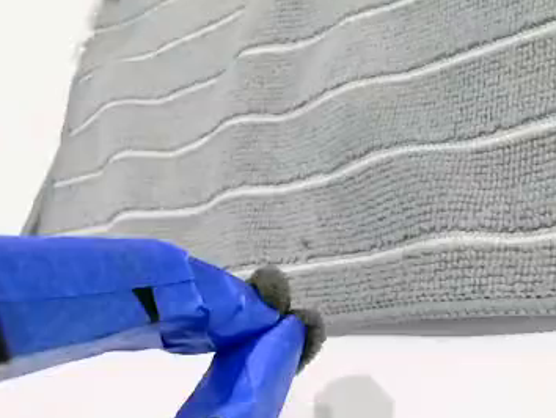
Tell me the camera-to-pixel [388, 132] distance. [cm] 17 cm
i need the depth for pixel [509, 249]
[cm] 14 cm
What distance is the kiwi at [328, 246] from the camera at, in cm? I can't see the kiwi here.
